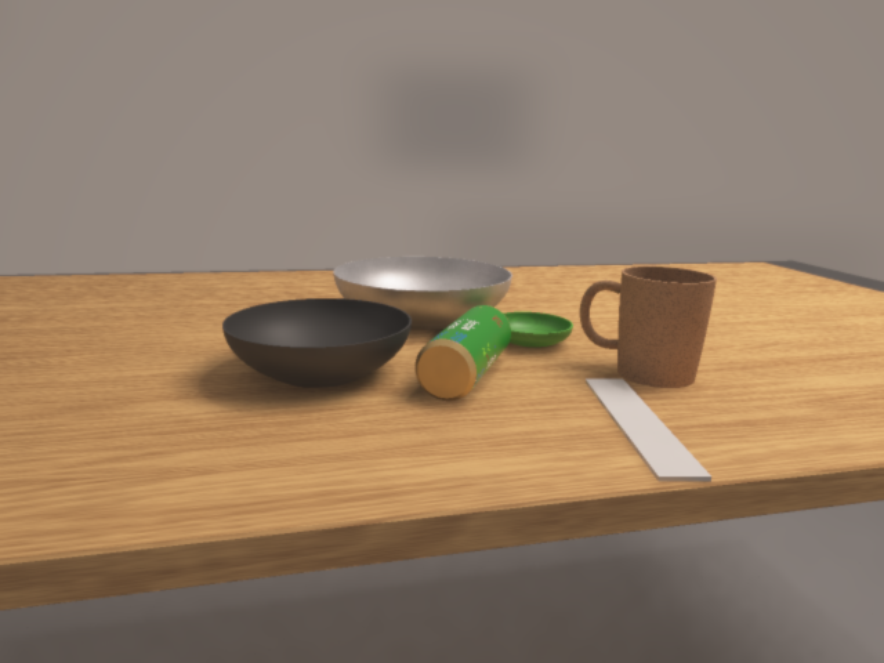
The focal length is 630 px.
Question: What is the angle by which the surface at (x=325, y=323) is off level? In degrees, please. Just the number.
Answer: 51

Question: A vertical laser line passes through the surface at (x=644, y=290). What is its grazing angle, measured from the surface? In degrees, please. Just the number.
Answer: 1

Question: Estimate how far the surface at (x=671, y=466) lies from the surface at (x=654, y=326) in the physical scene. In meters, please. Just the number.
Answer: 0.17

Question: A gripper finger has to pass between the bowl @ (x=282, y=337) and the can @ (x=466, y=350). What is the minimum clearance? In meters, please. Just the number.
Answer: 0.02

